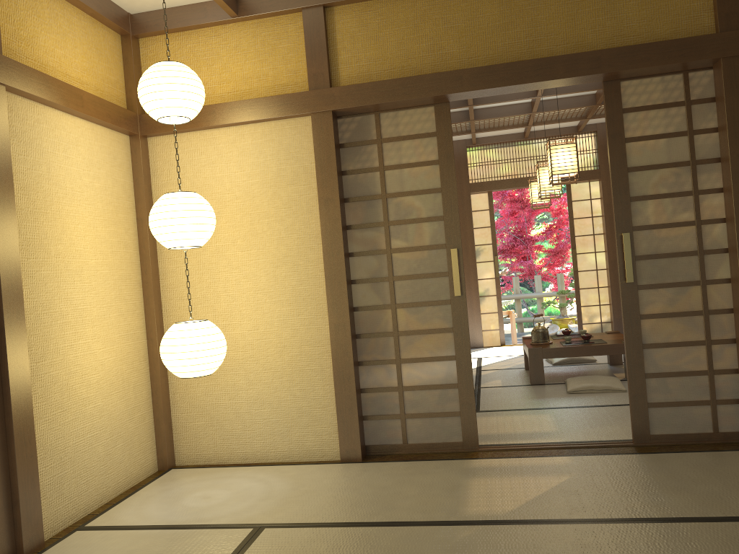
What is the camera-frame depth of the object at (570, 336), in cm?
674.8
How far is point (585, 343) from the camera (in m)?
6.181
